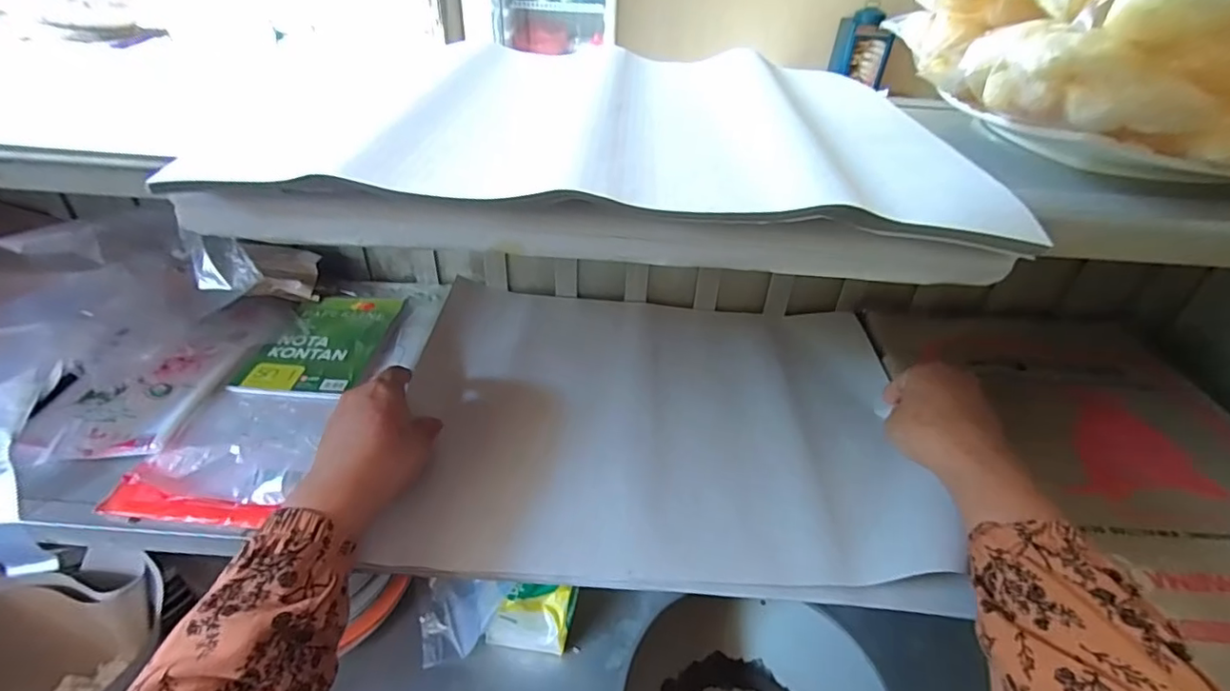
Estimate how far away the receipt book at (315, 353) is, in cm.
55.1
